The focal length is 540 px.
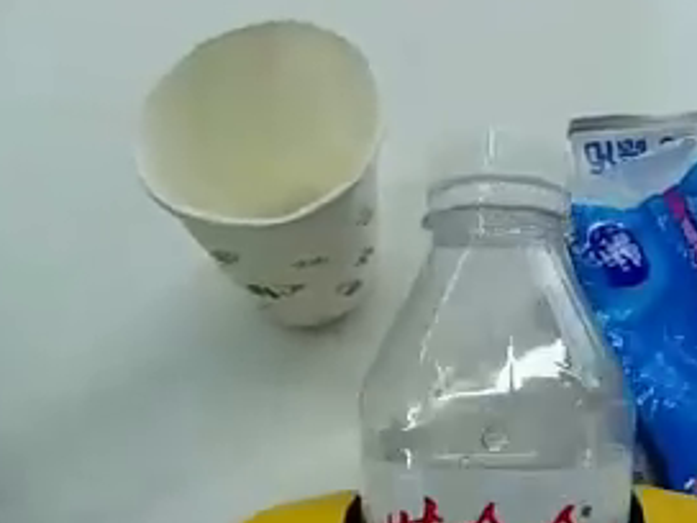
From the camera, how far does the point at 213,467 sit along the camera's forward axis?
0.551ft

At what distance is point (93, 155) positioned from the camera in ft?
0.81

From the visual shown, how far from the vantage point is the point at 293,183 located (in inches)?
7.52

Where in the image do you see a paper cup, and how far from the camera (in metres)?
(270,196), 0.193 metres

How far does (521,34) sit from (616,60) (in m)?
0.05

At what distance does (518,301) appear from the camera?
92 millimetres

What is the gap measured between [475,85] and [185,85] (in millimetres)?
140

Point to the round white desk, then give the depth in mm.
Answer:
(554,8), 259 mm

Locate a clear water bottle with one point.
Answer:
(490, 498)

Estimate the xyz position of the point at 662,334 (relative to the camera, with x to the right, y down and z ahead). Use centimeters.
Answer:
(8.9, 2.2, 13.5)

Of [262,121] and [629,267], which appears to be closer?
[629,267]

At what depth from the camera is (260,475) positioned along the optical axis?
165 millimetres

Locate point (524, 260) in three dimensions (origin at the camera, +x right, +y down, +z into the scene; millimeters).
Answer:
(32, 0, 95)

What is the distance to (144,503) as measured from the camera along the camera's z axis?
16.5 centimetres

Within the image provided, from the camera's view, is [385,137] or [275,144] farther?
[385,137]

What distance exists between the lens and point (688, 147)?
0.14m

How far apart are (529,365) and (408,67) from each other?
0.19 meters

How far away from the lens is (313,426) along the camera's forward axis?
6.69 inches

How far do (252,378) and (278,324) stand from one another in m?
0.02

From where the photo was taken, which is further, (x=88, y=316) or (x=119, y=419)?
(x=88, y=316)
